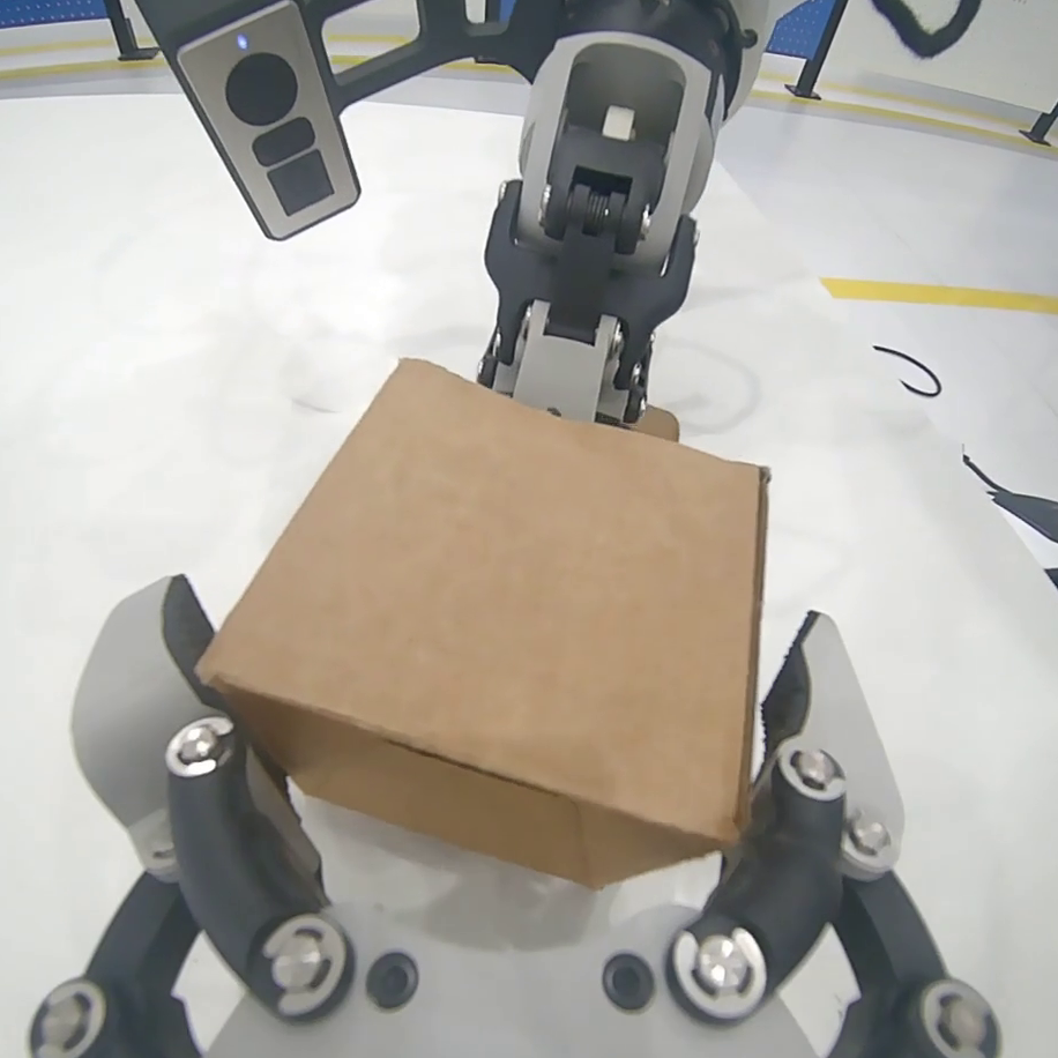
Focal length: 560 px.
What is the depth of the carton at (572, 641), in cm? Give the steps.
True span ≈ 8.1 cm
Endpoints: (274, 547), (755, 699)
Apparent span = √((755 - 274)² + (699 - 547)²) = 504 px
Distance = focal length · true span / apparent span = 560 · 8.1 / 504 = 9.0 cm
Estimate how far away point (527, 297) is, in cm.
12.8
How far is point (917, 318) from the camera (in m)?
1.480
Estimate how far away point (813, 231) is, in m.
1.680
